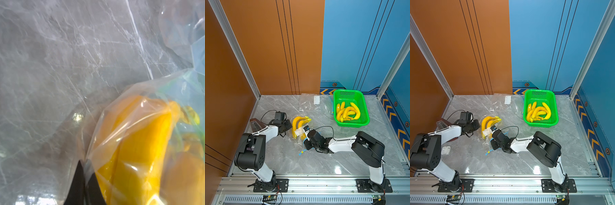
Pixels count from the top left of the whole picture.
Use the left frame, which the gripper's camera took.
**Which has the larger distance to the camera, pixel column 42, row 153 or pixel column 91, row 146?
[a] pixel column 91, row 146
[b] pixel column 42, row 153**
a

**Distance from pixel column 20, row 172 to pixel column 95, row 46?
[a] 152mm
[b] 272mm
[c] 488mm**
a

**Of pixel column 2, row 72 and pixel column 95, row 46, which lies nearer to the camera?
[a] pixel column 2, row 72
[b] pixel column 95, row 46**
a

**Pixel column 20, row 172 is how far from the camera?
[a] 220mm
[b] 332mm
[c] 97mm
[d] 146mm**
c

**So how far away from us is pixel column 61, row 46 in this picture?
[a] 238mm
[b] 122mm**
b

